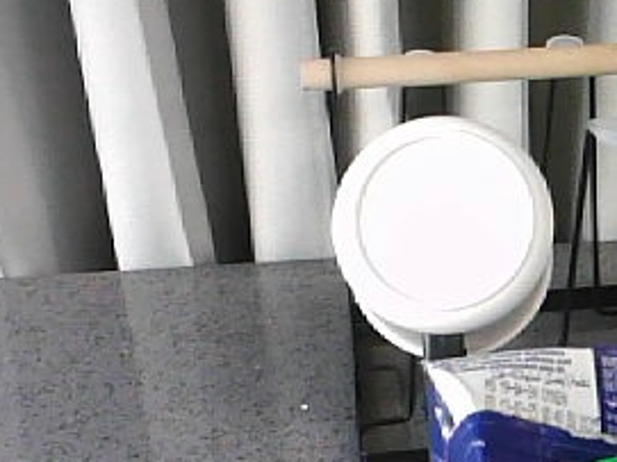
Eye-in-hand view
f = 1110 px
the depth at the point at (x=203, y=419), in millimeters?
556

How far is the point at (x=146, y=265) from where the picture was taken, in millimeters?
696

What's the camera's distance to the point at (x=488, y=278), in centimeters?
41.6

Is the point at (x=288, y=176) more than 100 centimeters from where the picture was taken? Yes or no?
no

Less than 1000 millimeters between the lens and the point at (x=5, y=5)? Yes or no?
yes

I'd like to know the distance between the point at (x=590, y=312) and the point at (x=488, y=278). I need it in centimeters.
21.0

